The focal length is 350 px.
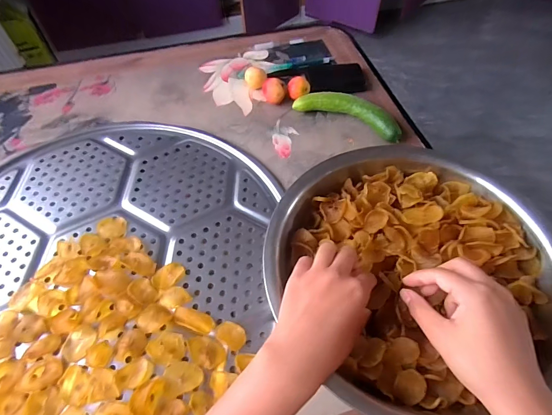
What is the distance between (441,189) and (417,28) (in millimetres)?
2162

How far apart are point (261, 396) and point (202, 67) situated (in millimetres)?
614

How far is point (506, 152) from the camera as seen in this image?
137.3cm

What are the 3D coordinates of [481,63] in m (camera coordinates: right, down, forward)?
(1.233, -0.863, 2.074)

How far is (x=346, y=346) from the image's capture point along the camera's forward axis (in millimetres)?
279

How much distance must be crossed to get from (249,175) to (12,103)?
46.7 centimetres

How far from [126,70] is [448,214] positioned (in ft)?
2.125

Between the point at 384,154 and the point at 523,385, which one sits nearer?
the point at 523,385

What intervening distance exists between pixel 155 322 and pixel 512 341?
351mm

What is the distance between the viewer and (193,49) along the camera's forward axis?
723mm

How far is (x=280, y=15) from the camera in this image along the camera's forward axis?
262.3cm

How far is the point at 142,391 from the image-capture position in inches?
14.30

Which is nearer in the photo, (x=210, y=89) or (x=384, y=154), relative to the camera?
(x=384, y=154)

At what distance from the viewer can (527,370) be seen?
0.246 meters

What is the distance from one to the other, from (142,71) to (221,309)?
51.6 cm

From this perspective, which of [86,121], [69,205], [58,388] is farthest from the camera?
[86,121]

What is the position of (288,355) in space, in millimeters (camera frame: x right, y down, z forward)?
(10, 113, 266)

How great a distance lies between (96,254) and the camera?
45.3 centimetres

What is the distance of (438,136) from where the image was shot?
145.6cm

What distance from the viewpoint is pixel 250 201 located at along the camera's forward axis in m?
0.509

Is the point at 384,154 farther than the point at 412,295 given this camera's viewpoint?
Yes

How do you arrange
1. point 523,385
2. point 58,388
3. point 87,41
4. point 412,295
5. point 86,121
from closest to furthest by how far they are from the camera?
point 523,385 → point 412,295 → point 58,388 → point 86,121 → point 87,41

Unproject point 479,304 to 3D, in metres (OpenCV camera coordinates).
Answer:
(0.155, 0.074, 0.263)
